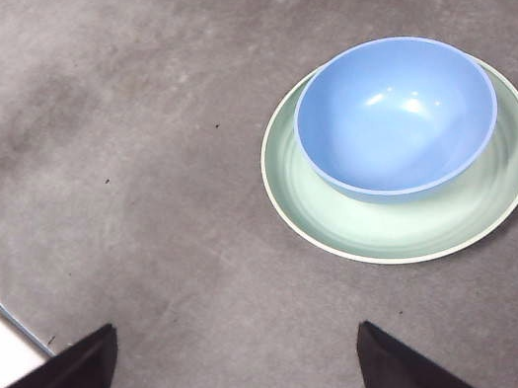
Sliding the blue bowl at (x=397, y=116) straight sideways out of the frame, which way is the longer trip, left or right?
left
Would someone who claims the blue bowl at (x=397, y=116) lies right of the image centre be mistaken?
no
